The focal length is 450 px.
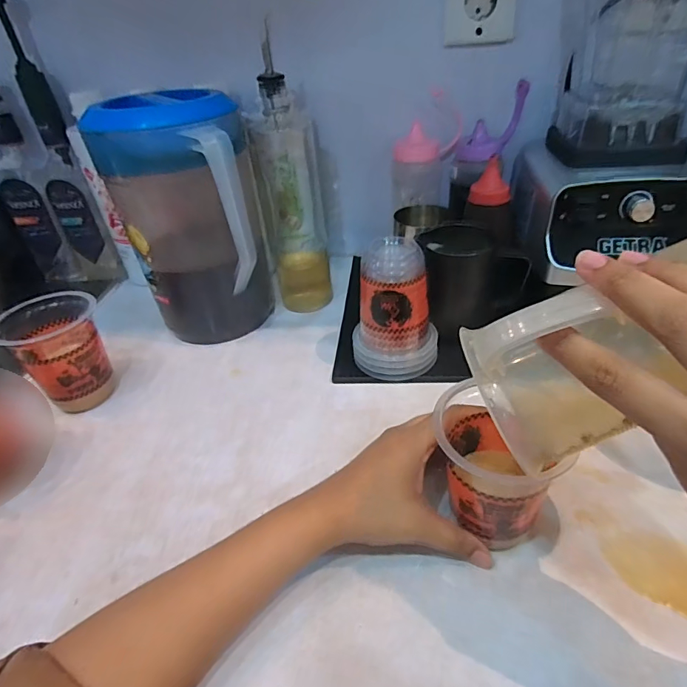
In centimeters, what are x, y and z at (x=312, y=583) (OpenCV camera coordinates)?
(-2.1, 16.9, 32.8)

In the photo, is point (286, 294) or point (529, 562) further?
point (286, 294)

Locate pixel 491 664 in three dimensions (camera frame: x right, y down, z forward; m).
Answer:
(0.091, 0.195, 0.278)

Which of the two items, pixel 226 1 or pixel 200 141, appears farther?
pixel 226 1

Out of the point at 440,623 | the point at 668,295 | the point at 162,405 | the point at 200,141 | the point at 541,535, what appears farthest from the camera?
the point at 162,405

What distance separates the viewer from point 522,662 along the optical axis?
276mm

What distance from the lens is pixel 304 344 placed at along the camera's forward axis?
1.818 ft

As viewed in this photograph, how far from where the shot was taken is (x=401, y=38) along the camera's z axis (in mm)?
563

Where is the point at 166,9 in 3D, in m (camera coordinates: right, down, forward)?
(-0.230, -0.437, 0.592)

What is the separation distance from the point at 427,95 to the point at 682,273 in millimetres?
503

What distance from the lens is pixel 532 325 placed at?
7.76 inches

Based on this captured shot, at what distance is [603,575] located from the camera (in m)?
0.308

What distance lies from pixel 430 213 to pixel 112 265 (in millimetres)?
489

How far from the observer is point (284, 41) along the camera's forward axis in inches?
22.61

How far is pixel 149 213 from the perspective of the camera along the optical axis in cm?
49.0

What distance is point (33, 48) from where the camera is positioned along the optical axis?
60.3 cm

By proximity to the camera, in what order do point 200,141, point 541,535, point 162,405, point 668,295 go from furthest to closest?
point 162,405, point 200,141, point 541,535, point 668,295

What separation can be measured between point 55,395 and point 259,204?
11.92 inches

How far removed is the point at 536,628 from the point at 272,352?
0.373 m

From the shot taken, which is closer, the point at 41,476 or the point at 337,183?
the point at 41,476

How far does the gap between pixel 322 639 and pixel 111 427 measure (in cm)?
30.2

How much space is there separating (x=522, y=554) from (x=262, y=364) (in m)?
0.329

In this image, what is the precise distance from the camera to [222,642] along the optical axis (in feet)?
0.899
